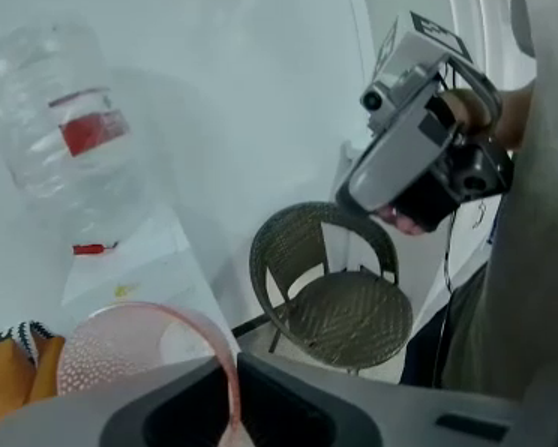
> Quick one: point (318, 306) or point (221, 126), which is farther out from the camera? Reply in plain English.
Point (318, 306) is further.
> farther from camera: point (354, 359) or point (393, 312)? Reply in plain English.
That's point (393, 312).
> Along the optical axis, what's the offset from point (96, 87) to point (111, 257)? I need it in inches. Reply in plain English.
Looks like 4.0 inches.
> Range to point (318, 270)? I need it in inches. Reply in plain English.
I'd estimate 37.6 inches.
> Point (318, 306) from point (393, 312), distance? I need it in inches. Reply in plain English.
About 10.2 inches.
